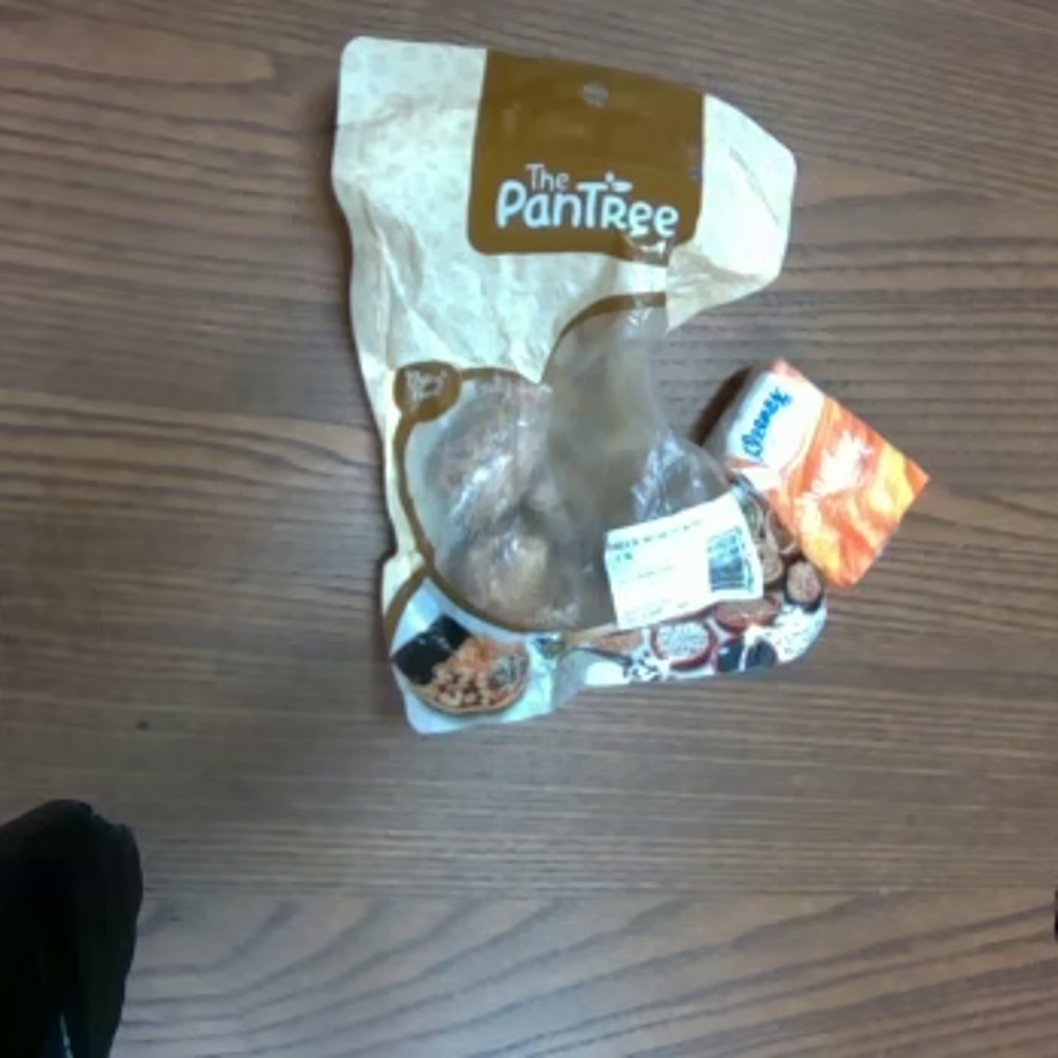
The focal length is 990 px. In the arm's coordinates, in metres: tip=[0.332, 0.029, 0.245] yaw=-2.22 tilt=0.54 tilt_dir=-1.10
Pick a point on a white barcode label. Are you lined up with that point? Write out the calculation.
White barcode label: pixel (682, 557)
Going straight down, the gripper lands at: (399, 633)
Offset right in the picture ~ 0.083 m
Offset up in the picture ~ 0.026 m
Picture right, in the arm's axes = (cos(yaw), sin(yaw)) = (cos(-2.22), sin(-2.22)) = (-0.605, -0.797)
Picture up, in the arm's axes = (-sin(yaw), cos(yaw)) = (0.797, -0.605)
Move = offset right * picture right + offset up * picture up = 0.083 * (-0.605, -0.797) + 0.026 * (0.797, -0.605) = (-0.029, -0.082) m
Goal = tip + move = (0.332, 0.029) + (-0.029, -0.082) = (0.303, -0.053) m
Length of the move = sqrt((-0.029)**2 + (-0.082)**2) = 0.087 m
Lined up (within 0.02 m)? 0.087 >= 0.02, so no
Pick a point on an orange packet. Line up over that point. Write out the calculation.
Orange packet: pixel (837, 481)
Going straight down, the gripper lands at: (399, 633)
Offset right in the picture ~ 0.151 m
Offset up in the picture ~ 0.052 m
Picture right, in the arm's axes = (cos(yaw), sin(yaw)) = (cos(-2.22), sin(-2.22)) = (-0.605, -0.797)
Picture up, in the arm's axes = (-sin(yaw), cos(yaw)) = (0.797, -0.605)
Move = offset right * picture right + offset up * picture up = 0.151 * (-0.605, -0.797) + 0.052 * (0.797, -0.605) = (-0.050, -0.152) m
Goal = tip + move = (0.332, 0.029) + (-0.050, -0.152) = (0.282, -0.123) m
Length of the move = sqrt((-0.050)**2 + (-0.152)**2) = 0.160 m
Lined up before the move (within 0.02 m)? 0.160 >= 0.02, so no
